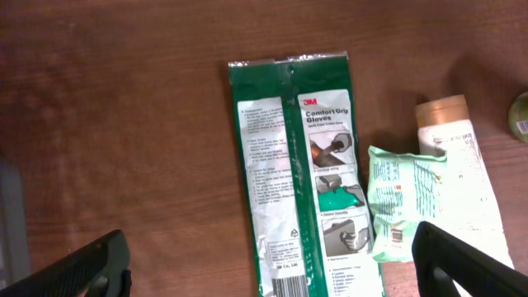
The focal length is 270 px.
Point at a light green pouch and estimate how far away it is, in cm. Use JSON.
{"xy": [406, 174], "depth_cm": 27.3}
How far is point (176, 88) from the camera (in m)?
0.316
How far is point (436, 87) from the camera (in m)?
0.325
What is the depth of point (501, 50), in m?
0.332
